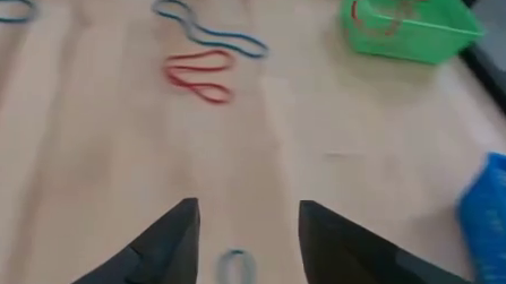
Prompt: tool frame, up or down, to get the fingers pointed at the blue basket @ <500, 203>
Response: Move the gripper down.

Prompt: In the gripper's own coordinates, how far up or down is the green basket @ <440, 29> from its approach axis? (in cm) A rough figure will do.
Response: Move the gripper 4 centimetres up.

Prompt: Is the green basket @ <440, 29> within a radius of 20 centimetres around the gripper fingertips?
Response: no

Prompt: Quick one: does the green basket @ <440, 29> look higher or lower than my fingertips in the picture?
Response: The green basket @ <440, 29> is higher in the picture.

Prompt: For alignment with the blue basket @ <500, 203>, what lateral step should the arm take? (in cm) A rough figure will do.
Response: It comes to 20 centimetres to the right.

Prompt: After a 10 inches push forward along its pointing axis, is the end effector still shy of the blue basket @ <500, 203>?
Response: no

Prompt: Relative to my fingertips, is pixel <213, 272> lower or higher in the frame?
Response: Pixel <213, 272> is lower in the frame.

